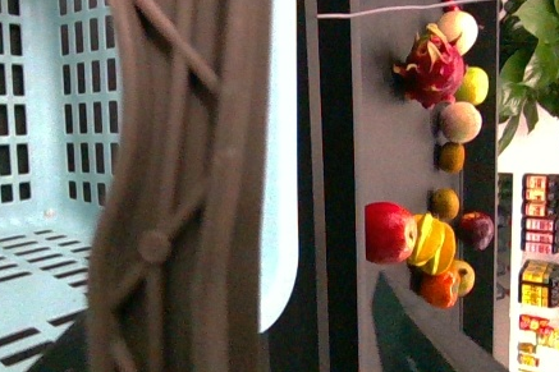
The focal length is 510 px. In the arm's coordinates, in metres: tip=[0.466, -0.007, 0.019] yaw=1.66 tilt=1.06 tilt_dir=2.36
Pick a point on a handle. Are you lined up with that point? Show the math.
Handle: at (168, 194)
Where the gripper would land if lowered vertically: left of the picture
Error right in the picture: about -0.039 m (measured in the arm's xy plane; from this camera angle, the point appears right of the landing spot)
Error up in the picture: about 0.015 m
Picture right, in the arm's axes = (cos(yaw), sin(yaw)) = (cos(1.66), sin(1.66)) = (-0.089, 0.996)
Picture up, in the arm's axes = (-sin(yaw), cos(yaw)) = (-0.996, -0.089)
Move = error right * picture right + error up * picture up = -0.039 * (-0.089, 0.996) + 0.015 * (-0.996, -0.089) = (-0.011, -0.040) m
Goal = tip + move = (0.466, -0.007) + (-0.011, -0.040) = (0.455, -0.047) m
Length of the move = sqrt((-0.011)^2 + (-0.040)^2) = 0.041 m
Lined up (within 0.02 m)? 0.041 >= 0.02, so no
